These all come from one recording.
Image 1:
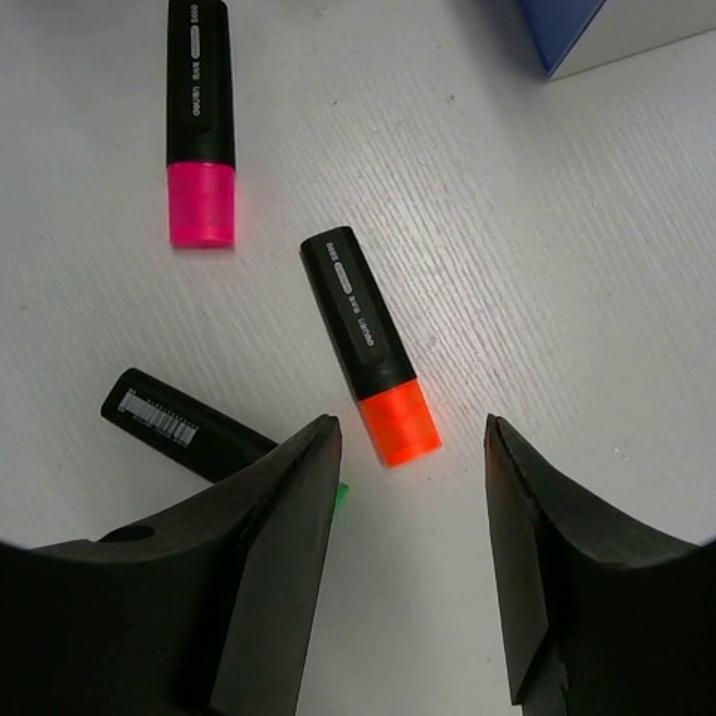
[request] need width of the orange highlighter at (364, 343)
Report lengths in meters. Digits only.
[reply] 0.028
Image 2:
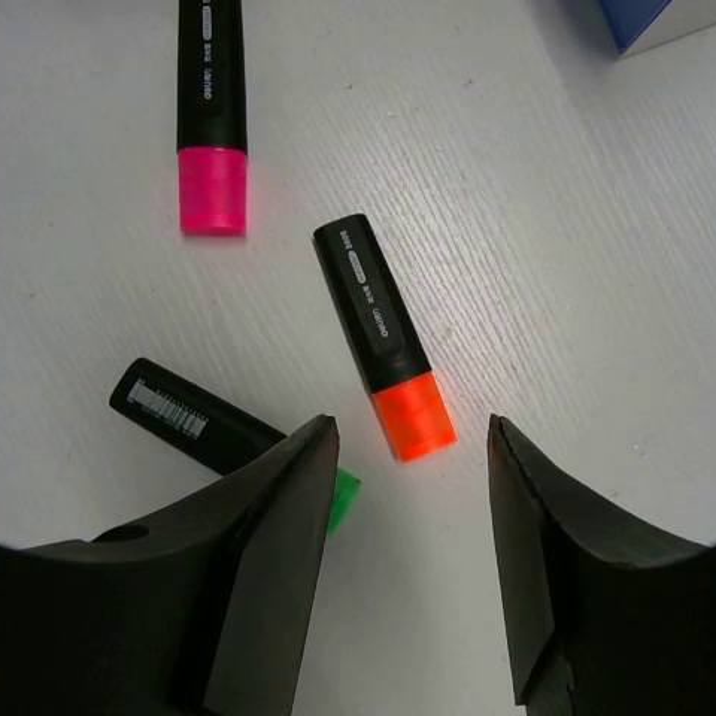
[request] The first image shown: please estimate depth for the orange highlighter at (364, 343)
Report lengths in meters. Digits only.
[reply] 0.249
